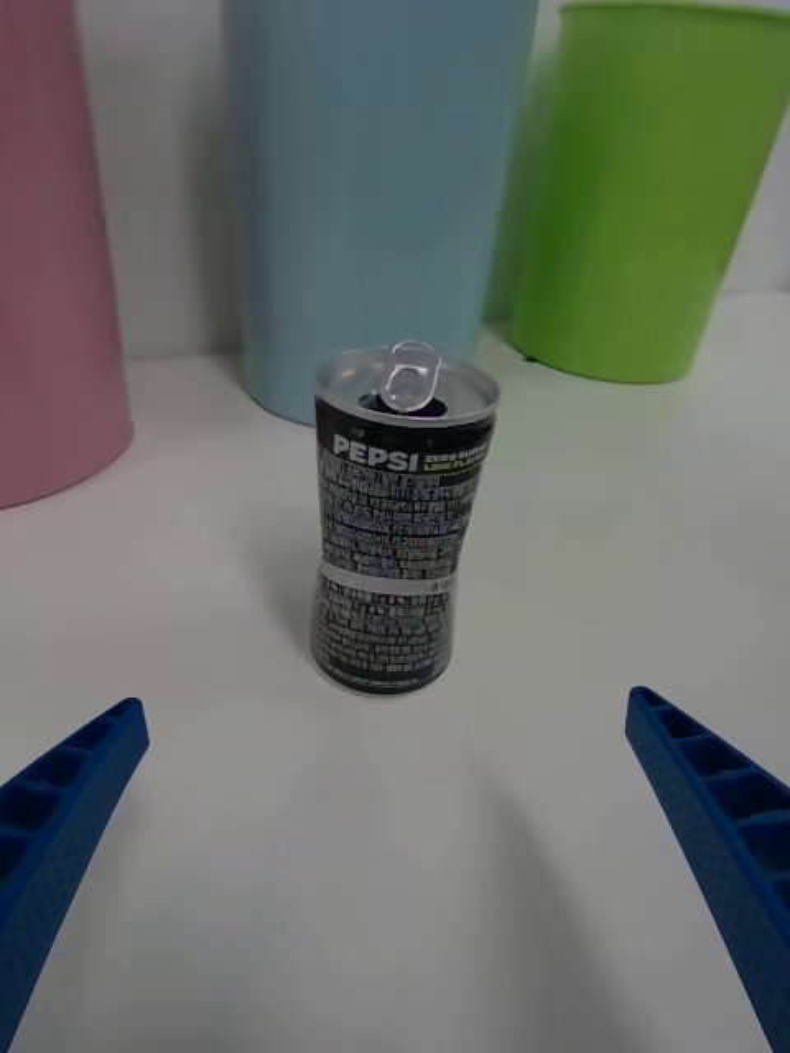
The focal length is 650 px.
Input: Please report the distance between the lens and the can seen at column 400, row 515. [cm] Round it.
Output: 17 centimetres
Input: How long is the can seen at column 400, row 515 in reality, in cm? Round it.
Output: 11 centimetres
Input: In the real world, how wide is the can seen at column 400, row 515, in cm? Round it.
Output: 4 centimetres
